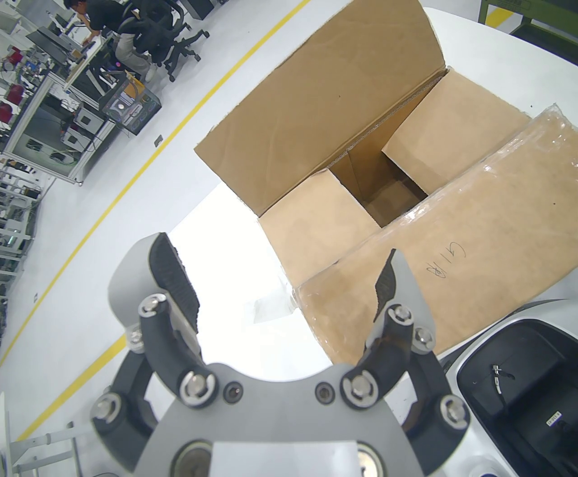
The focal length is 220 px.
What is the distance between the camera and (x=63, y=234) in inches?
104.82

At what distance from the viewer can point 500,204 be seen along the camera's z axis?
7.13 inches

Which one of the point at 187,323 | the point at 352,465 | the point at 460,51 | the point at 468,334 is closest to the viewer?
the point at 352,465

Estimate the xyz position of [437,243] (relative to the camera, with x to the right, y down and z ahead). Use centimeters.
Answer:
(14.7, 0.3, 19.8)

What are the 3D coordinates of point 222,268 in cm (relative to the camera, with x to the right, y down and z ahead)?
(-14.4, 6.8, 52.5)

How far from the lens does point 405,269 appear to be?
102 millimetres

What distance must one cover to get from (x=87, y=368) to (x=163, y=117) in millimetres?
2457

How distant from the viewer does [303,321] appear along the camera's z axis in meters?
0.405

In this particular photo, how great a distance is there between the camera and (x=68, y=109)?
252.5cm

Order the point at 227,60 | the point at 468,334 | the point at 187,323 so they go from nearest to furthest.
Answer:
the point at 187,323
the point at 468,334
the point at 227,60

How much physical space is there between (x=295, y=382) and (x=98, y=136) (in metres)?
3.601

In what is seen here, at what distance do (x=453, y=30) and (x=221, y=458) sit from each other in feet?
2.404

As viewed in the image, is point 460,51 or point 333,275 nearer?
point 333,275

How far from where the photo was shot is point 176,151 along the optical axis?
190.0 cm

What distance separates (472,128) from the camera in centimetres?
22.5

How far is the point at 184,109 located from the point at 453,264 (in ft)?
8.270

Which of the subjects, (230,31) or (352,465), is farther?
(230,31)

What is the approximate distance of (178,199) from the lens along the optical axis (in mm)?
1698

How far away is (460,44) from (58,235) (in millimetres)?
4184

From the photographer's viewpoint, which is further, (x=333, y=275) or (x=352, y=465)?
(x=333, y=275)

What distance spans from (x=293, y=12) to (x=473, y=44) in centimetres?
207.9

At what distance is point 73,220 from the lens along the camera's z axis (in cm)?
261.4

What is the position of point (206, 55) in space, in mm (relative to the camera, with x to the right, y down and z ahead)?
(-794, -1956, 2174)
